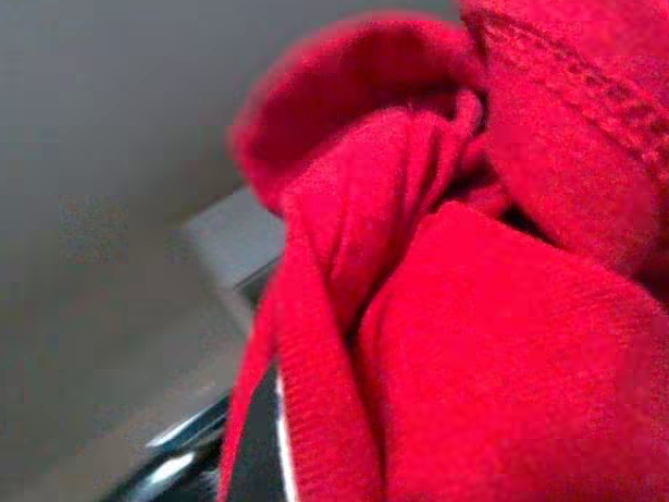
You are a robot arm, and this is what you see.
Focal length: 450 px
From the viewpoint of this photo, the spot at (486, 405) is 0.055 m away.
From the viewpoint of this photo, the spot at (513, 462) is 0.054 m away.
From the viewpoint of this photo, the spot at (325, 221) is 0.066 m away.
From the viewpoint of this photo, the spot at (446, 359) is 0.057 m away.
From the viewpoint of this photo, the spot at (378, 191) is 0.065 m away.
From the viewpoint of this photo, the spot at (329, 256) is 0.064 m away.
